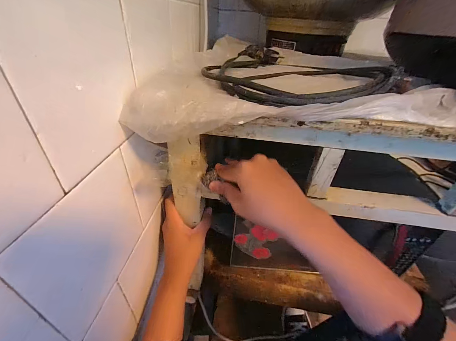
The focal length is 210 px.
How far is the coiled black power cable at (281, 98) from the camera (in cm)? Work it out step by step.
Opposite edges: (211, 65), (395, 92)
Actual size ≈ 30.2 cm
Size in the image = √((395 - 211)² + (92 - 65)²) = 186 px
Distance from the camera = focal length · actual size / size in the image = 210 · 30.2 / 186 = 34.1 cm
